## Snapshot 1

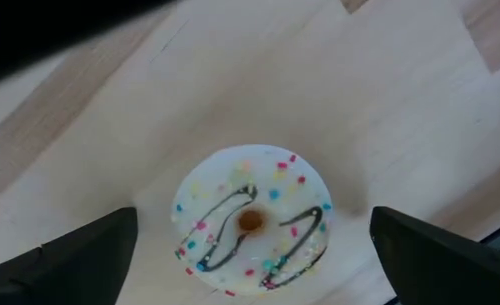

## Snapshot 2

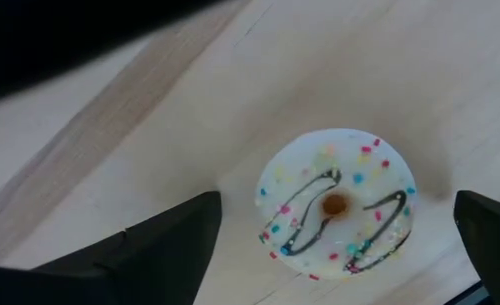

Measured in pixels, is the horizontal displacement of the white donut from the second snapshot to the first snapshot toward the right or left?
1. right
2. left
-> 2
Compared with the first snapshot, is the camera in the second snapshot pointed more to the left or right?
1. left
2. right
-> 1
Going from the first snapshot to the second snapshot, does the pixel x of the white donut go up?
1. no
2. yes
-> 2
